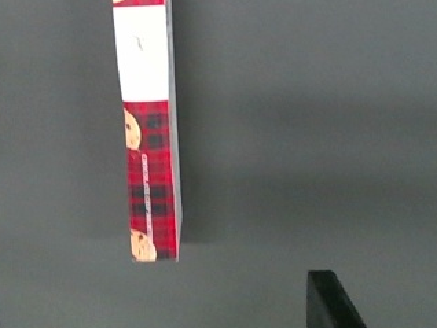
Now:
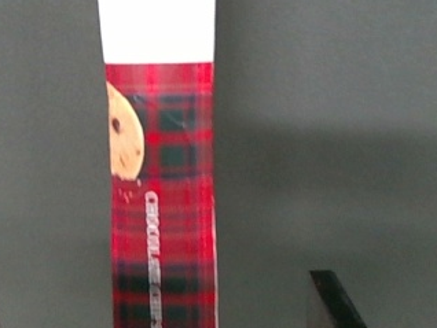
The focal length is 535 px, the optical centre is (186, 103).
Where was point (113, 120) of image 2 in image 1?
[126, 124]
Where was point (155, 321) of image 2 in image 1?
[148, 211]
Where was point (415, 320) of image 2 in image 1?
[291, 222]
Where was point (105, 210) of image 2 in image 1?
[123, 165]
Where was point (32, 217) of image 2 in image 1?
[84, 170]
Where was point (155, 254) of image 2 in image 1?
[147, 181]
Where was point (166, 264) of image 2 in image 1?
[152, 185]
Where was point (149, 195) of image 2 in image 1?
[143, 155]
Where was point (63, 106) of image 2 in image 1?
[100, 111]
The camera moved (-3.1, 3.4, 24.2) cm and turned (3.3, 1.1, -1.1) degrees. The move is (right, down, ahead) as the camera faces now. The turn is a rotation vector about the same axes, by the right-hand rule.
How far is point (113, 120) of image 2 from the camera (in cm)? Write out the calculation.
Same point in image 1: (126, 124)
Lens distortion: small
With the camera's turn undone = (126, 124) rotated by (-3.3, -1.1, 1.1) degrees = (115, 154)
Disparity in y = 154 - 120 = 34 px
Pixels from centre = 154 - 103 = 51 px
Depth = (focal length · move down - pixels from centre · move ahead) / disparity = (535 · 3.4 - 51 · 24.2) / 34 = (1819 - 1234.2) / 34 = 584.8 / 34 = 17.2 cm
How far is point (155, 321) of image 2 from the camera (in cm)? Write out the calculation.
Same point in image 1: (148, 211)
Lens distortion: small
With the camera's turn undone = (148, 211) rotated by (-3.3, -1.1, 1.1) degrees = (135, 243)
Disparity in y = 243 - 321 = -78 px
Pixels from centre = 243 - 103 = 140 px
Depth = (focal length · move down - pixels from centre · move ahead) / disparity = (535 · 3.4 - 140 · 24.2) / (-78) = (1819 - 3388) / (-78) = -1569 / (-78) = 20.1 cm
